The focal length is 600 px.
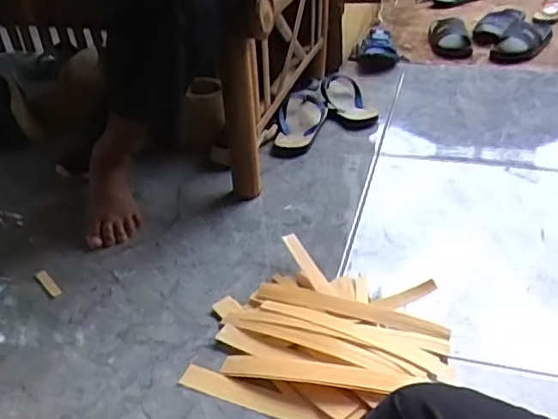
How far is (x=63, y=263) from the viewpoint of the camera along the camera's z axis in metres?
0.98

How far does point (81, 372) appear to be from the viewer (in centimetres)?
78.6

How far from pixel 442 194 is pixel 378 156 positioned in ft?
0.56

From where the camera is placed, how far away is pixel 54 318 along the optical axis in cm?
88.1

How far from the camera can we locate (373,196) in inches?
44.54

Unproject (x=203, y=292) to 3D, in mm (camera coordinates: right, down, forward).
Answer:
(-113, 123, 889)

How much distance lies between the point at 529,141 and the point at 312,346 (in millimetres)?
755

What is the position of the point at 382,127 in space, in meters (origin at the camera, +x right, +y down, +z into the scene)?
(0.229, -0.181, 1.319)

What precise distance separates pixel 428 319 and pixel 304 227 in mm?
293

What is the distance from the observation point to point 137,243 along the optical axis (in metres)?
1.01

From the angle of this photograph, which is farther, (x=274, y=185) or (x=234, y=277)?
(x=274, y=185)

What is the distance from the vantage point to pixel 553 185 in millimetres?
1093

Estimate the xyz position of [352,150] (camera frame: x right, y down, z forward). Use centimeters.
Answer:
(15.3, -12.3, 124.5)

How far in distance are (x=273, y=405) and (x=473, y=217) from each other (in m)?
0.50

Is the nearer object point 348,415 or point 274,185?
point 348,415

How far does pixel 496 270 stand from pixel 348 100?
63.9cm

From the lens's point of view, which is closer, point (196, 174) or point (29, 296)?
point (29, 296)

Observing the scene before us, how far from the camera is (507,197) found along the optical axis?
1067 mm

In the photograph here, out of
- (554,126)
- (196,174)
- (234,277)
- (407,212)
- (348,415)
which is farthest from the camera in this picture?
(554,126)

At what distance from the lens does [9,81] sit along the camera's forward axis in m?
1.41

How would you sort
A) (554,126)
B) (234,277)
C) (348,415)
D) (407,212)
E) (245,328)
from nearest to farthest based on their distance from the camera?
(348,415) → (245,328) → (234,277) → (407,212) → (554,126)

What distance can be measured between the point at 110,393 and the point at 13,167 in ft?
2.30

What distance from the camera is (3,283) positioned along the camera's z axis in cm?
96.2
